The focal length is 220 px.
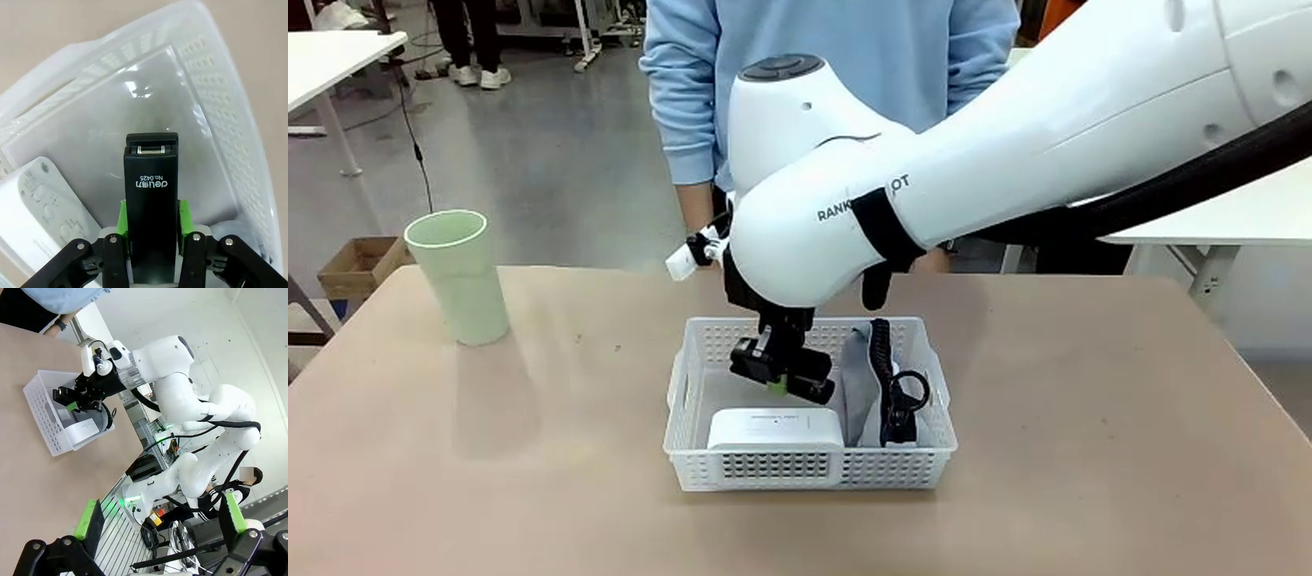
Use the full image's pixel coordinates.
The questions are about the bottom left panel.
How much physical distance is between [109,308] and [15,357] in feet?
9.154

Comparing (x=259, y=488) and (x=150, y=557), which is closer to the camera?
(x=150, y=557)

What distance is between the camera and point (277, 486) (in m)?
3.218

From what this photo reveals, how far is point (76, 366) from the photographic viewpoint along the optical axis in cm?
82.2

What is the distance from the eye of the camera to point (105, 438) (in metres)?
0.816

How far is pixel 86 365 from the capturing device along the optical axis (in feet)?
1.466

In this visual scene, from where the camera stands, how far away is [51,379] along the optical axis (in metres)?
0.560

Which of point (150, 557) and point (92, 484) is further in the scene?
point (150, 557)

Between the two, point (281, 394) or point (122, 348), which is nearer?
point (122, 348)

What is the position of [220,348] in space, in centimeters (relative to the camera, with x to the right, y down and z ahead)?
(118.6, -129.4, 304.6)

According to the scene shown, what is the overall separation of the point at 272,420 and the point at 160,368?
323.0 cm

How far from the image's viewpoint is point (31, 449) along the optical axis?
1.477 ft

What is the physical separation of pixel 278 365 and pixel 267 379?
1.259 feet

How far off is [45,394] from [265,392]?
130.78 inches

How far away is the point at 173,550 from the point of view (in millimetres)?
993

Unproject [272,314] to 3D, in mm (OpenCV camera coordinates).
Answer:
(1594, -1480, 2099)

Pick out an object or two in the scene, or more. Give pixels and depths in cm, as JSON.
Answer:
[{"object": "basket", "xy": [49, 414], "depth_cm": 47.7}]

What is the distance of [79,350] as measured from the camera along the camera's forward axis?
90.4cm
